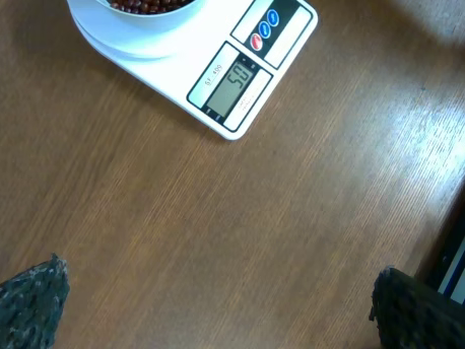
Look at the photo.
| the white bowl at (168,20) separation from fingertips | 219 mm |
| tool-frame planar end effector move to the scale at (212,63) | left 12 mm, then up 24 mm |
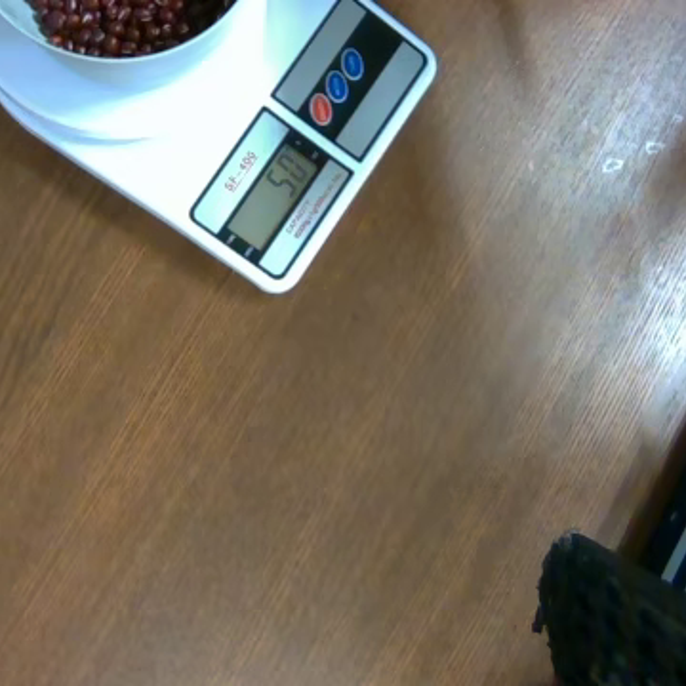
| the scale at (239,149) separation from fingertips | 246 mm |
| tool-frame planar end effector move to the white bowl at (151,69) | left 46 mm, then up 62 mm |
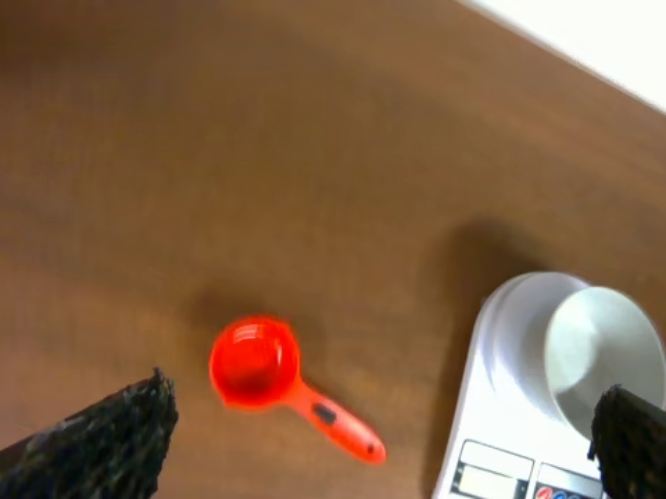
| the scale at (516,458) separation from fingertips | 314 mm |
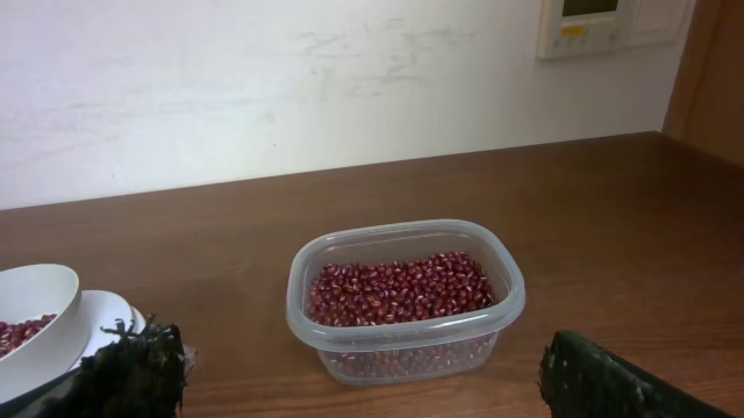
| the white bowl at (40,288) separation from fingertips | 331 mm |
